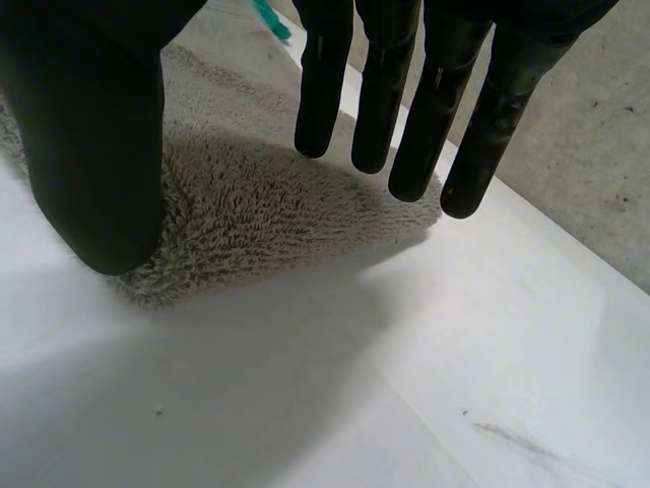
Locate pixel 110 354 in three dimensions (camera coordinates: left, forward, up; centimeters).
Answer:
(6.0, 11.4, -3.2)

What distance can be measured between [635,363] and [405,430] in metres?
0.26

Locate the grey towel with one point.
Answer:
(264,203)

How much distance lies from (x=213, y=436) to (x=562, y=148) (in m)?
0.62

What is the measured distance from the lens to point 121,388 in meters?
0.11

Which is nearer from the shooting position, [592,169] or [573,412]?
[573,412]

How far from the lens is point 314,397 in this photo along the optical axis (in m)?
0.13

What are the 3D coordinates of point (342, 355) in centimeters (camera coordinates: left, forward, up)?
(-0.8, 15.2, -4.3)

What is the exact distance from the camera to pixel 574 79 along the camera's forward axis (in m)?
0.55

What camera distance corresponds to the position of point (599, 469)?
0.579 feet

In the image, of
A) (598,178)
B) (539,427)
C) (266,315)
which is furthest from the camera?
(598,178)

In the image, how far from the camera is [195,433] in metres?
0.11

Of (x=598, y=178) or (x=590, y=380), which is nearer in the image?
(x=590, y=380)

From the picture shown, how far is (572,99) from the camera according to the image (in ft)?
1.82

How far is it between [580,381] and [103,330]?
0.811 ft

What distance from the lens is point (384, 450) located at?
0.13 metres

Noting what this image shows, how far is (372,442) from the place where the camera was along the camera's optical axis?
0.420ft

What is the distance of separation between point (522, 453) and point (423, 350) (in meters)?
0.06
